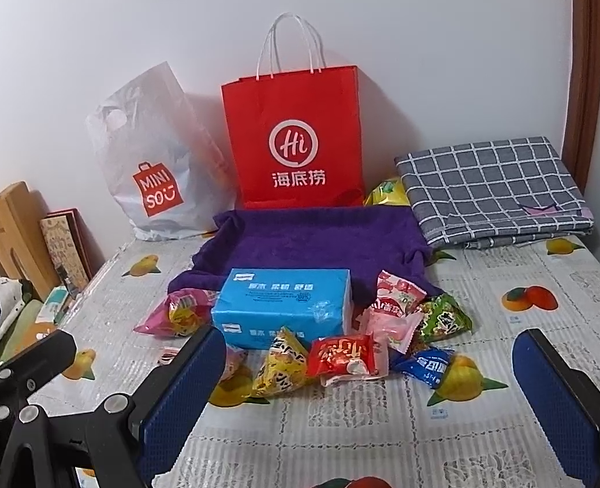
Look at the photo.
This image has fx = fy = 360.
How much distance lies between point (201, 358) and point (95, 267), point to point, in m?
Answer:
1.065 meters
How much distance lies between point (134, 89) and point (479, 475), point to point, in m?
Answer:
0.678 meters
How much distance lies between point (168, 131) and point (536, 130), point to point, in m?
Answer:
0.722 meters
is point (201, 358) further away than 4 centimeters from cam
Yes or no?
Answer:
yes
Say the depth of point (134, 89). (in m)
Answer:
0.508 meters
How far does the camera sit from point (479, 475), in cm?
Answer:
23.1 centimeters
